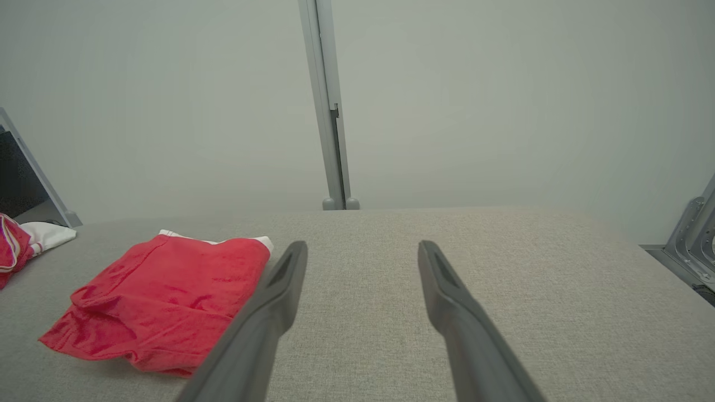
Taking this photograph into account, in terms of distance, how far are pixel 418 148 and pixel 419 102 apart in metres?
0.11

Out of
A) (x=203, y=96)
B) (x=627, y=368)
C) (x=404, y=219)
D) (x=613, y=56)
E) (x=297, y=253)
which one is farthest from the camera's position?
(x=203, y=96)

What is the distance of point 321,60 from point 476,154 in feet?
1.49

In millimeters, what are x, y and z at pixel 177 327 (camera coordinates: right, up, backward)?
(-153, -88, -233)

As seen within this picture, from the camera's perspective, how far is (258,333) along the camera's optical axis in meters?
0.07

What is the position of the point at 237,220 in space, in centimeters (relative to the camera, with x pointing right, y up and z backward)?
(-21.9, 0.7, -50.4)

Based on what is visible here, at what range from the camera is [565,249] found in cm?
35.6

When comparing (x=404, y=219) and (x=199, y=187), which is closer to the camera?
(x=404, y=219)

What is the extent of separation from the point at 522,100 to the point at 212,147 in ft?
2.71

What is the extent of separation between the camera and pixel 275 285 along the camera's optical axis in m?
0.08

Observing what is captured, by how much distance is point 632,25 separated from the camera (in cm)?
53.7

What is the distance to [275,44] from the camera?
0.64 m

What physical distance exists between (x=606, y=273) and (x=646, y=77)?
0.59m

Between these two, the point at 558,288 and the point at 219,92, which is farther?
the point at 219,92

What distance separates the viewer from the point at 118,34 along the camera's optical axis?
656mm

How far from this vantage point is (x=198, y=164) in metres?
0.82

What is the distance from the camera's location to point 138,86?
0.72 m

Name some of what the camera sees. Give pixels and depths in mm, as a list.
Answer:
- garment (162, 298): 256 mm
